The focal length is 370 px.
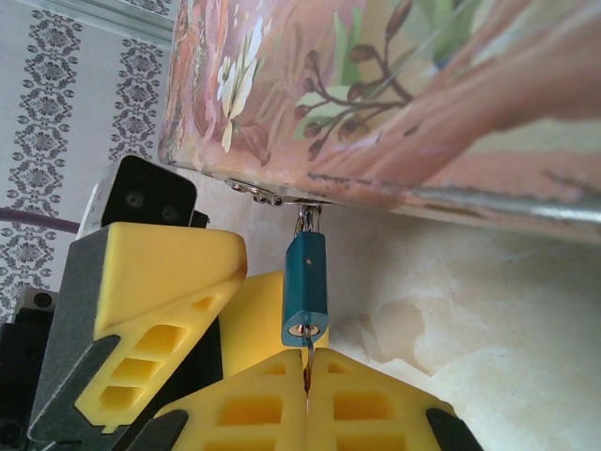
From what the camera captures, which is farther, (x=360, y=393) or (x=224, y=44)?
(x=224, y=44)

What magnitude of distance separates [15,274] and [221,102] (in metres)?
0.628

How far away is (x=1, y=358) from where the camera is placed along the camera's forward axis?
0.115m

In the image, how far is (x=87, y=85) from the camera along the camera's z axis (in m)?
0.628

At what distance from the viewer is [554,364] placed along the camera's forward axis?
99 mm

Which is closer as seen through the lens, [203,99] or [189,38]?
[203,99]

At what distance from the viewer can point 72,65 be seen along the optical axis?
0.618 m

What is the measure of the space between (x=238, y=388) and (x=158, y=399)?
83mm

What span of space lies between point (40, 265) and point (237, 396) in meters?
0.647

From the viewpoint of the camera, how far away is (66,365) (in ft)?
0.292

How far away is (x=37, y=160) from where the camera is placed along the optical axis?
0.586m

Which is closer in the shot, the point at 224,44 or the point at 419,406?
the point at 419,406

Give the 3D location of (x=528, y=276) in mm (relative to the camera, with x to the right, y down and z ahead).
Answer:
(67, 14, 107)

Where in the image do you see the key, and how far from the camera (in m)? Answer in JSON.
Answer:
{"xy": [311, 352], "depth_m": 0.087}

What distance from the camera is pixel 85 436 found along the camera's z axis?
10.2 cm

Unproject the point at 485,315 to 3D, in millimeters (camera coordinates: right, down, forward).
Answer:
(59, 27, 118)

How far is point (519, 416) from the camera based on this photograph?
4.15 inches

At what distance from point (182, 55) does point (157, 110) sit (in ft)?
1.945
